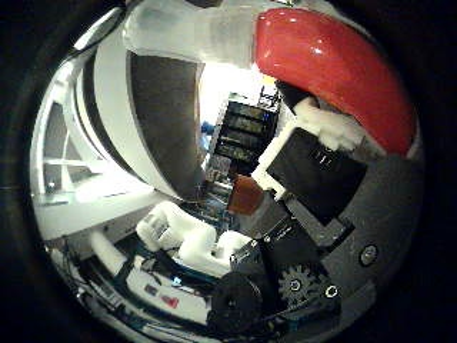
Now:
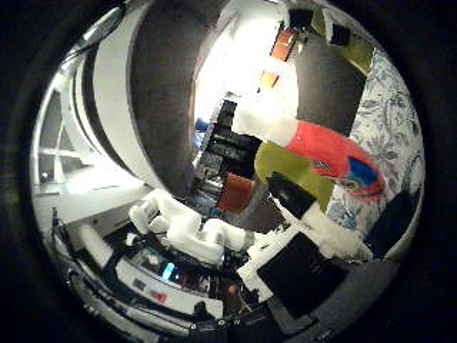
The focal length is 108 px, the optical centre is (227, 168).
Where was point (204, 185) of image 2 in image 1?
[214, 187]
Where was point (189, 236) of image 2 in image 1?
[202, 255]
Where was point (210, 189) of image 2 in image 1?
[220, 191]
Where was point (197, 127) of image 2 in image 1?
[204, 130]
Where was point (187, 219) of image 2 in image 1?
[200, 234]
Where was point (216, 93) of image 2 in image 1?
[220, 96]
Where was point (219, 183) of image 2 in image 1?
[228, 185]
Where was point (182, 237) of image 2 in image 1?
[194, 257]
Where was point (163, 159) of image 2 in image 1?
[171, 164]
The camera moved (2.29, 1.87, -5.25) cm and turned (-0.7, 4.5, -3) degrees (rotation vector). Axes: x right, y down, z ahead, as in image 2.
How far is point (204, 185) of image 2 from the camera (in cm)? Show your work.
In image 1: (214, 187)
Lens distortion: small
Without the rotation = (214, 187) rotated by (0.7, -4.5, 3) degrees = (204, 185)
Disparity in x = 204 - 204 = 0 px, too small to triangulate
Estimated depth: about 560.1 cm
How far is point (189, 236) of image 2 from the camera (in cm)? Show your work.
In image 1: (202, 255)
Lens distortion: too large to triangulate
Estimated depth: about 28.8 cm
